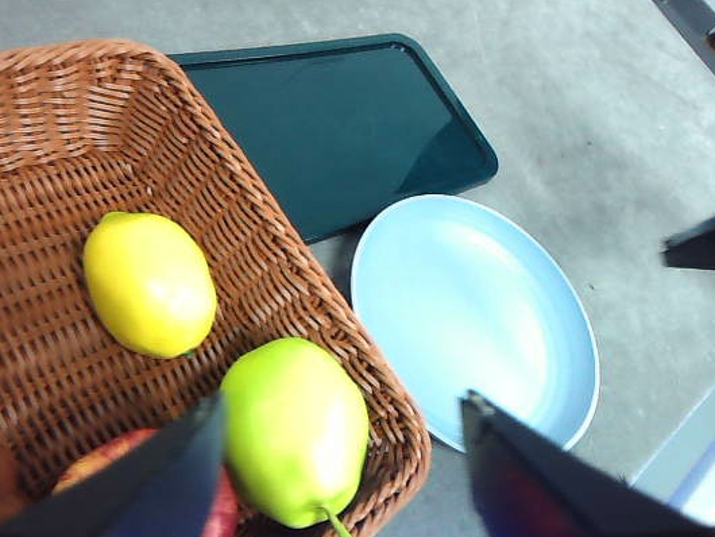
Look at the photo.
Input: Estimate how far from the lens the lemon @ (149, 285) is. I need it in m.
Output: 0.28 m
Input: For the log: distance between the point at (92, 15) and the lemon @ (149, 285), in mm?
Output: 251 mm
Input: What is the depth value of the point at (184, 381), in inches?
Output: 13 in
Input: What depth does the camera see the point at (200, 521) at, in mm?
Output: 101 mm
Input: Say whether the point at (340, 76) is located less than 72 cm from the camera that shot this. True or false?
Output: true
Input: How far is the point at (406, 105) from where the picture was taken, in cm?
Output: 54 cm
